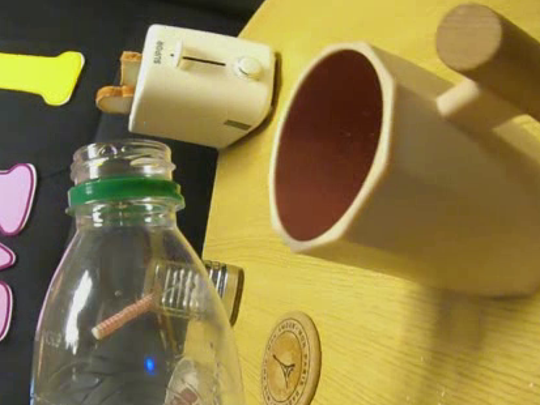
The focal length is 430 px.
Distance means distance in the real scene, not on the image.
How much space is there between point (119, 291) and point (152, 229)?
0.070 ft

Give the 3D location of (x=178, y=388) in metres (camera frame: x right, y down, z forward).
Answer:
(-0.021, 0.050, 0.091)

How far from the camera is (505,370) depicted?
0.584 feet

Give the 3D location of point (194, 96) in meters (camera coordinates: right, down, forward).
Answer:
(-0.076, -0.140, 0.467)

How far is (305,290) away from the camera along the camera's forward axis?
385mm

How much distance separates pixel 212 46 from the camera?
1.580 ft

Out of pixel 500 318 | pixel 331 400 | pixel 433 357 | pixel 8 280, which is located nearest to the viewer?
pixel 500 318

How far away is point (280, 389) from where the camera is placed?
342mm

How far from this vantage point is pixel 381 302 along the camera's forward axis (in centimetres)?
28.8

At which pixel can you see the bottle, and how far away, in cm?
(140, 404), 8.5 cm

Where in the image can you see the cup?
[419, 175]

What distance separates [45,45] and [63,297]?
93.3cm

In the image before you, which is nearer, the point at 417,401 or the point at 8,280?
the point at 417,401

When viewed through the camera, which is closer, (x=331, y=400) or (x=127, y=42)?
(x=331, y=400)

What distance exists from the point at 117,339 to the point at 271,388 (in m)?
0.312

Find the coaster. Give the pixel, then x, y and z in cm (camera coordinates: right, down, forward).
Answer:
[289,366], at (2.2, 15.8, 34.4)

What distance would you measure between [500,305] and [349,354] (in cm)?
13.6

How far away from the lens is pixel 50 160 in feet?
2.365

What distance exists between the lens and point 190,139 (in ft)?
1.849

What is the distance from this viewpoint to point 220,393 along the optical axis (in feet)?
0.321
